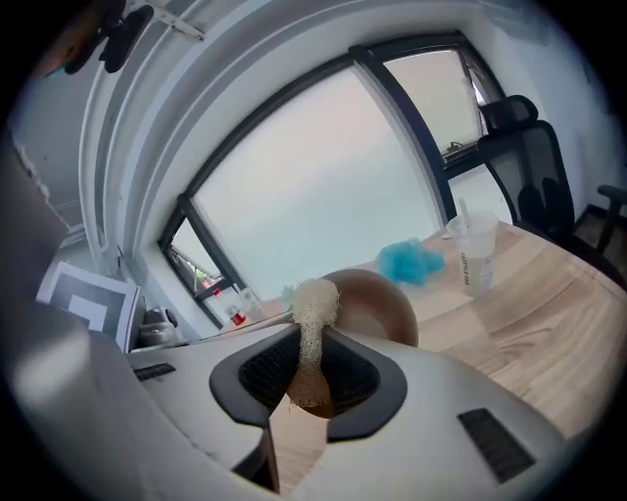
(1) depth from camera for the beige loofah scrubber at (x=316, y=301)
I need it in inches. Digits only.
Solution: 4.1
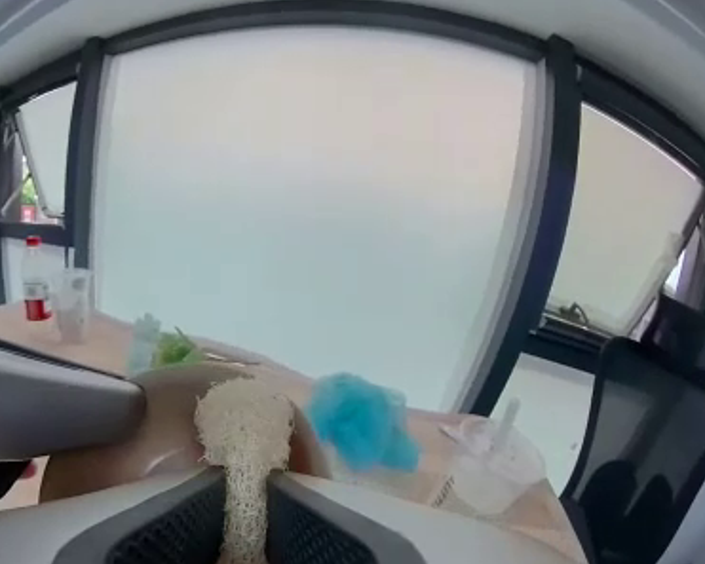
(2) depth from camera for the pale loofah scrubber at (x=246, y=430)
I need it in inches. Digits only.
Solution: 3.5
